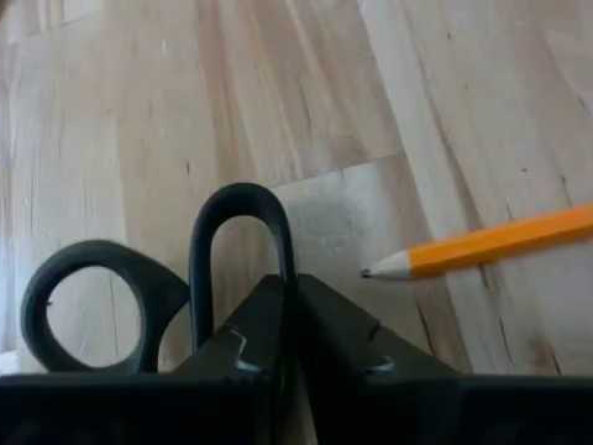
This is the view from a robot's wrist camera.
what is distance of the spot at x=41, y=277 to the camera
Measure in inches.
Around 4.1 inches.
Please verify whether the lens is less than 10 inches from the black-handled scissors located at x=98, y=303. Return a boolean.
True
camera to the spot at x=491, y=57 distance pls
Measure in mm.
Approximately 106 millimetres.
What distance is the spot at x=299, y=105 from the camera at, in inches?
It's about 4.4 inches away.
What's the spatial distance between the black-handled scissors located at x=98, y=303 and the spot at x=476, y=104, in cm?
Around 11.6 centimetres, point to point.
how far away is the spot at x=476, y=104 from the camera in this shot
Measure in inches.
4.1 inches, roughly.
